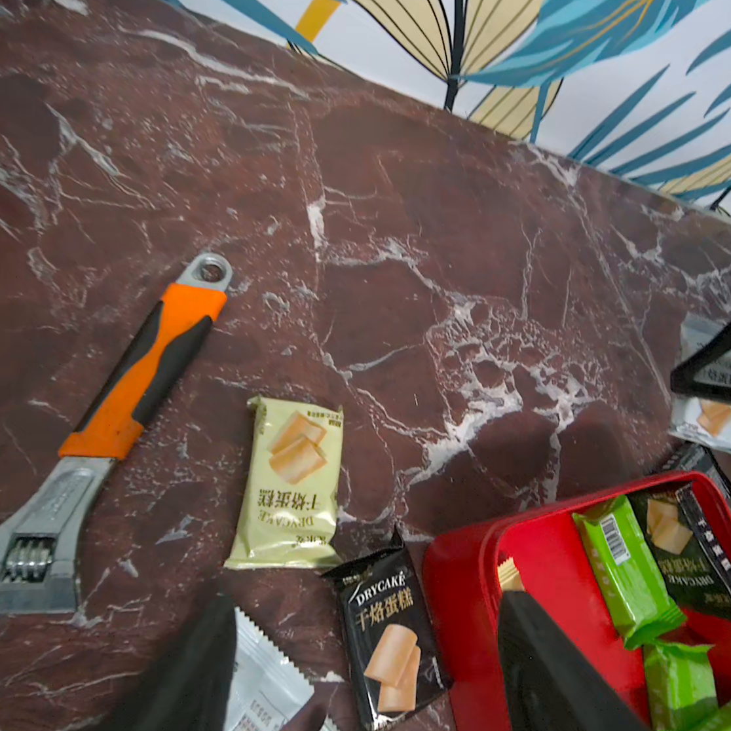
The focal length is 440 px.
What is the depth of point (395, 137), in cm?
37.0
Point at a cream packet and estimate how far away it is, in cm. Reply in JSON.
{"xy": [285, 528], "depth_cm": 20.5}
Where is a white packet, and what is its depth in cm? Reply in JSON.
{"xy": [272, 692], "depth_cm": 18.1}
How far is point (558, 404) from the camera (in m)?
0.327
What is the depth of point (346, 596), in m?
0.200
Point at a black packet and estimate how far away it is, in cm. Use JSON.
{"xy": [377, 580], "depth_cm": 20.7}
